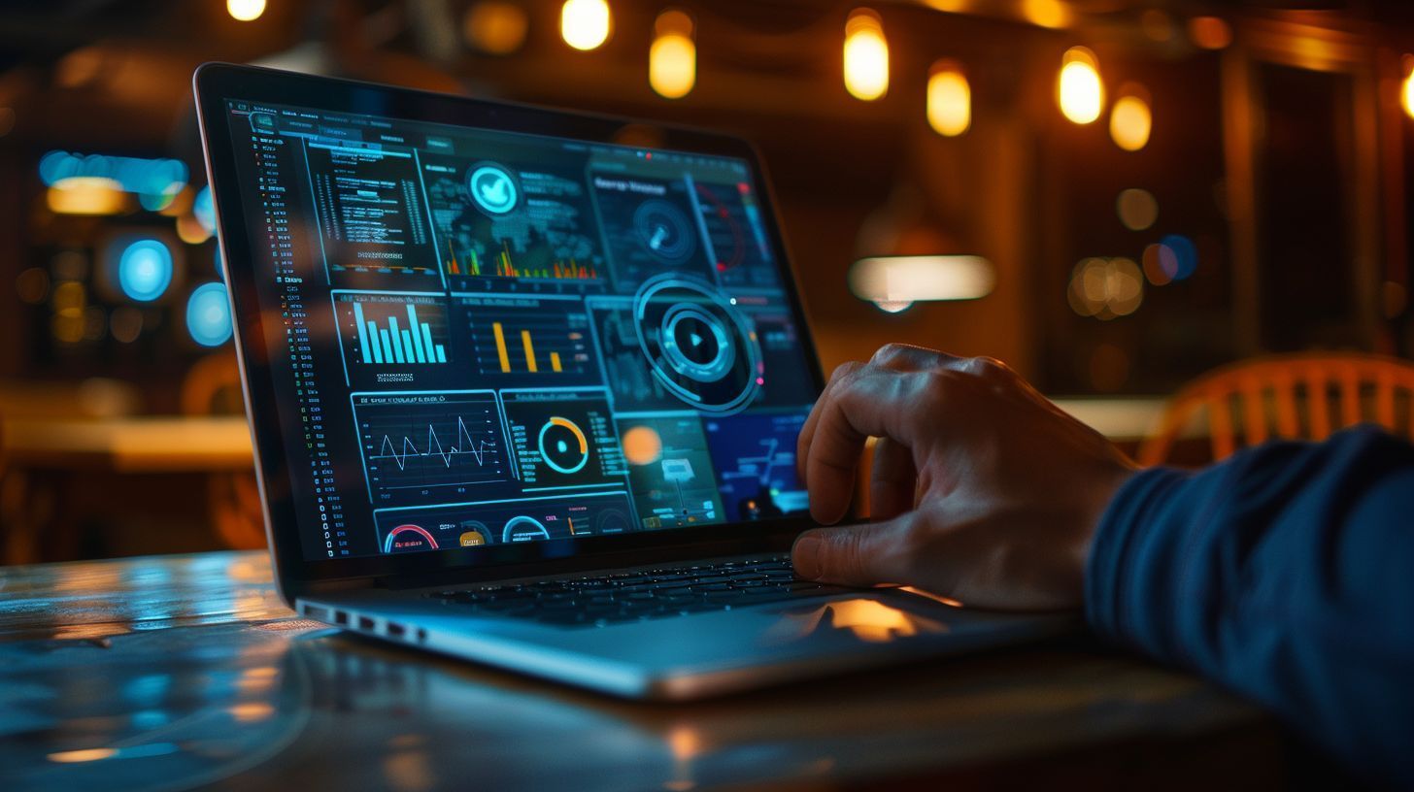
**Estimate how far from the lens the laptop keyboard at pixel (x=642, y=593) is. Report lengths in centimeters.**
I'd estimate 91.1cm.

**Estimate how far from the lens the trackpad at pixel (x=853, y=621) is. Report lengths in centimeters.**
I'd estimate 82.0cm.

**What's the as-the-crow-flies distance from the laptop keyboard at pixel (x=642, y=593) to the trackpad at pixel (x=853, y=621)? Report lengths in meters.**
~0.131m

